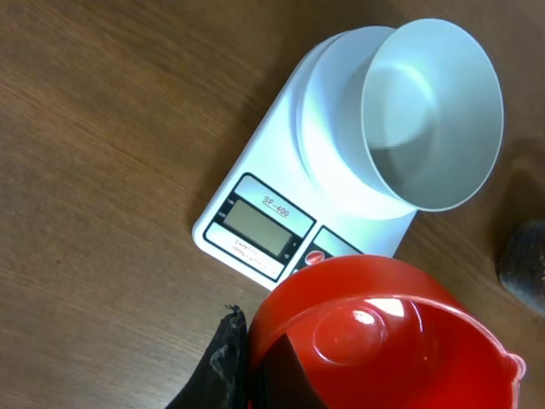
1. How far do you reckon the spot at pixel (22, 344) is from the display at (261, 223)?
Approximately 6.8 inches.
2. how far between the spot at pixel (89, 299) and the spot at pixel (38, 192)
Approximately 3.0 inches.
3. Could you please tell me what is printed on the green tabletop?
The tabletop is brown wood, with no visible printing.
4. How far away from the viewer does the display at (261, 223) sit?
Approximately 10.4 inches.
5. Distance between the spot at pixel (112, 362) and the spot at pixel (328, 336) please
Approximately 8.1 inches.
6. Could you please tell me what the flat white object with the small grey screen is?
It is a digital kitchen scale.
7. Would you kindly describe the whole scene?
A white digital scale sits on a brown wooden surface with a white cup-like container on top of it. A shiny red container is in the foreground next to dark gripper fingers, and part of a dark object is visible at the right edge.
